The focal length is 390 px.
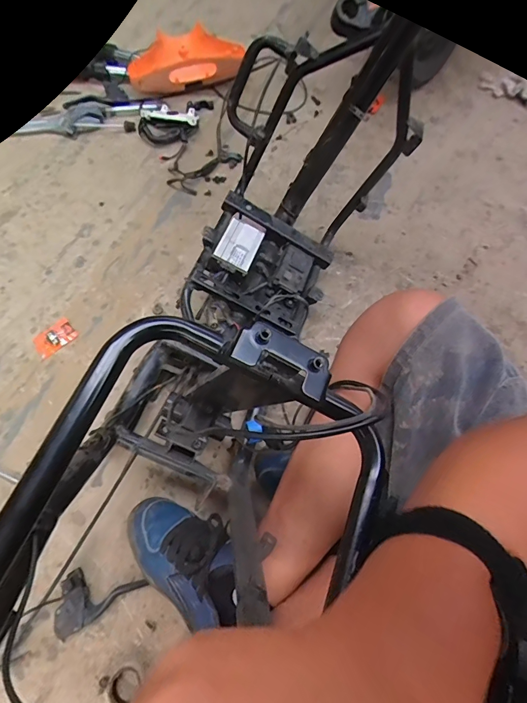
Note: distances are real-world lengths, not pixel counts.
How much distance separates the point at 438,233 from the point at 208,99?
2.163 feet

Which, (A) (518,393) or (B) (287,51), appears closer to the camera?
(A) (518,393)

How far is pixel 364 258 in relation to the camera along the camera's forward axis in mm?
841

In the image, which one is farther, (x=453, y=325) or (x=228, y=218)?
(x=228, y=218)

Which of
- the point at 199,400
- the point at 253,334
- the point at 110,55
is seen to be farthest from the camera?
the point at 110,55

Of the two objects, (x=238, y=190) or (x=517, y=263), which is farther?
(x=517, y=263)

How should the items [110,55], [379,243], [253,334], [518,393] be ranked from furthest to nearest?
[110,55] → [379,243] → [518,393] → [253,334]

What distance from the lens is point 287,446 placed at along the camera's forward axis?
19.50 inches

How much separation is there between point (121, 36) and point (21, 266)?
803mm

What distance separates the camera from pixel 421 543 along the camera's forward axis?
18.8cm

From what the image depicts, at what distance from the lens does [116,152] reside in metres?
0.931

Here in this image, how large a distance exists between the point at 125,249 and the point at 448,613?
82.5 cm

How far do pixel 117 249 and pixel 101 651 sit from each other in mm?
704

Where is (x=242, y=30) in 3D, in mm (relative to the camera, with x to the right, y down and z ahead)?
(-60, -940, 1132)

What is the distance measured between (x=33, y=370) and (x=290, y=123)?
83.6 centimetres

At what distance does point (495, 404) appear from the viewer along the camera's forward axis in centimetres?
38.3

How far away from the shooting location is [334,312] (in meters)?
0.787

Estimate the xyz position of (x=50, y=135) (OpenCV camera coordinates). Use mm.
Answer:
(-508, -515, 923)

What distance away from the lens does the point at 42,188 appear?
0.876 metres

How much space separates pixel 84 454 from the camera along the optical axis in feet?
1.423

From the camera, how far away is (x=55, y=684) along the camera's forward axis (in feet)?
1.743

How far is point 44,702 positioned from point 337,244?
909 millimetres

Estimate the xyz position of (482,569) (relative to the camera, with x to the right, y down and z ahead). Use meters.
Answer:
(0.099, 0.098, 0.174)
